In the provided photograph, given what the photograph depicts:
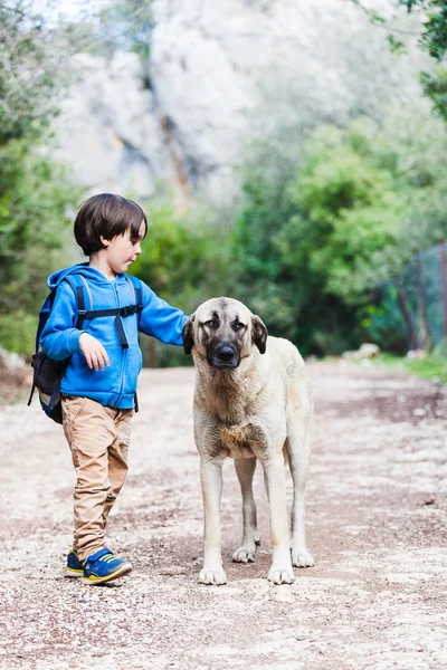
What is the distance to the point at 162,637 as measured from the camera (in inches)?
249

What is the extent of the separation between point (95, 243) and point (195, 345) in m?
0.73

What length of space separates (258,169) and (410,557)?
52.6 metres

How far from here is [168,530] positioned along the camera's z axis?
10.4 m

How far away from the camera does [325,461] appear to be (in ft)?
50.1

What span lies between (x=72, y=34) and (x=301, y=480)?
10.7 metres

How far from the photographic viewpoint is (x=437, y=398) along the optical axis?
2387 cm

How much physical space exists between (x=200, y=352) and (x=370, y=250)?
134 ft

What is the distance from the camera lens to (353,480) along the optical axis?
13.3 m

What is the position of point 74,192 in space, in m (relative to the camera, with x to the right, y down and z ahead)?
(-3.29, -3.14, 38.37)

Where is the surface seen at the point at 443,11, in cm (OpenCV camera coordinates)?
(178, -263, 1412)

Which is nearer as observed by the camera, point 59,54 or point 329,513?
point 329,513

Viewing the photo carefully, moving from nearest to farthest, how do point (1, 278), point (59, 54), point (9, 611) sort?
point (9, 611) → point (59, 54) → point (1, 278)

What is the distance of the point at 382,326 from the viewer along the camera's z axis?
157 feet

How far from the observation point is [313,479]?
1354 centimetres

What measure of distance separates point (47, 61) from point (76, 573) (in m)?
12.8

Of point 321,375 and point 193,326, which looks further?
point 321,375

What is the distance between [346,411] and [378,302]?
28.5 metres

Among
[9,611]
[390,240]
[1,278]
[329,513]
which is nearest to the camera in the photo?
[9,611]

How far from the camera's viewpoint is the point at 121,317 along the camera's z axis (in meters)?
8.41

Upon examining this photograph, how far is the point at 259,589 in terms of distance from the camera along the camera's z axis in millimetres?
7707

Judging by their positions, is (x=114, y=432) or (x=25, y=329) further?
(x=25, y=329)

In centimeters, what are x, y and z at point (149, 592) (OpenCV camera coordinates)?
(-33, 113, 762)
